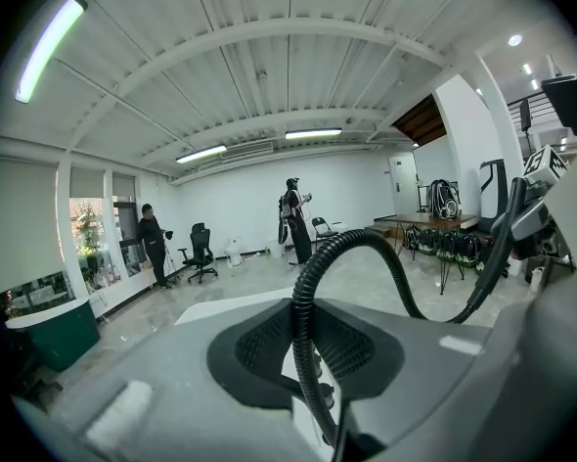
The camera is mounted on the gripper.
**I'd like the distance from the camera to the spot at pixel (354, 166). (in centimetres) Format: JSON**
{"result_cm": 384.1}

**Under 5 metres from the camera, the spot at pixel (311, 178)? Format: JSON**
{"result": true}

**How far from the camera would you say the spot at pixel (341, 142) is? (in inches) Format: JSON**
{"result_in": 143.9}

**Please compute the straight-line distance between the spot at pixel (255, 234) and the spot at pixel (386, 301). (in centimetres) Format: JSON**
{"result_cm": 340.8}

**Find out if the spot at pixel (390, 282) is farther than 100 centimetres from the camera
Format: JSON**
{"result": true}

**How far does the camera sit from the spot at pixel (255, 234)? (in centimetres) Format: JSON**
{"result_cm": 400.6}

